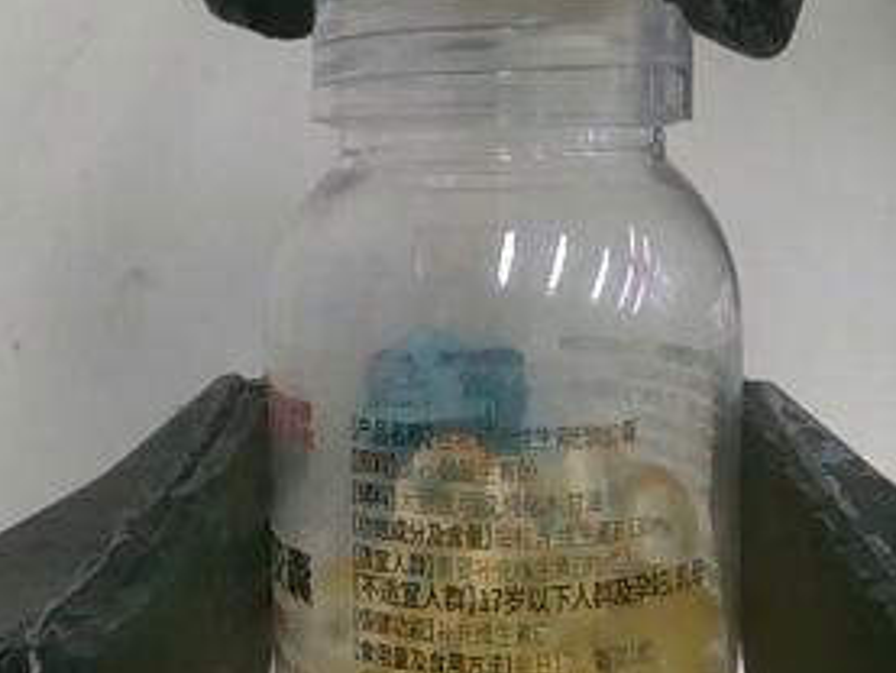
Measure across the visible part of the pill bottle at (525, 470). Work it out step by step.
Real span ≈ 4.5 cm
Opposite edges: (276, 470), (735, 470)
Apparent span = 735 - 276 = 459 px
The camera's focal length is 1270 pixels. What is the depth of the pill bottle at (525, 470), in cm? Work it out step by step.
Distance = focal length × real span / apparent span = 1270 × 4.5 / 459 = 12.5 cm
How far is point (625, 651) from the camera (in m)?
0.117
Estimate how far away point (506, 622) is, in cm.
11.4
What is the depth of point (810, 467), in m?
0.113
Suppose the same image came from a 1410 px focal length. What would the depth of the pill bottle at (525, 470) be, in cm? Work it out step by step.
Distance = focal length × real span / apparent span = 1410 × 4.5 / 459 = 13.8 cm
